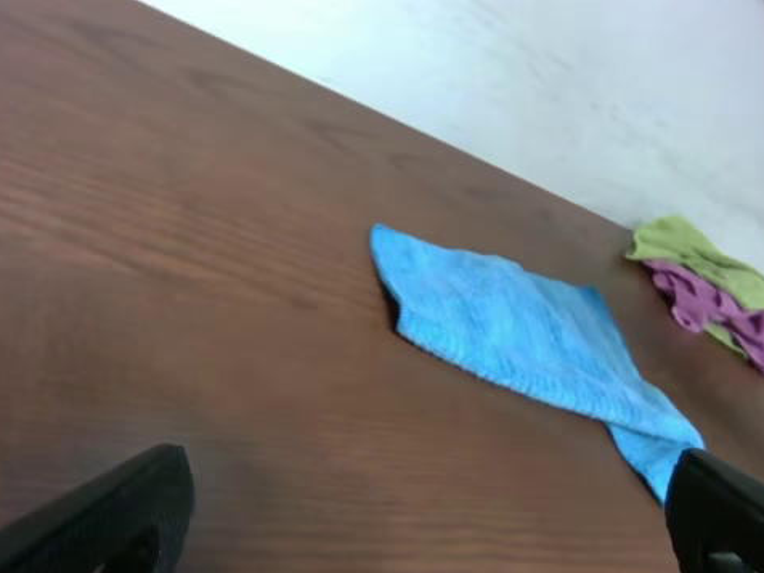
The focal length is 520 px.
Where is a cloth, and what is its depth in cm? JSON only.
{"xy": [522, 328], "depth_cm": 44.1}
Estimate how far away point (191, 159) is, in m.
0.376
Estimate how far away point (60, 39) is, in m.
0.385
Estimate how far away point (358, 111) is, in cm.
60.0
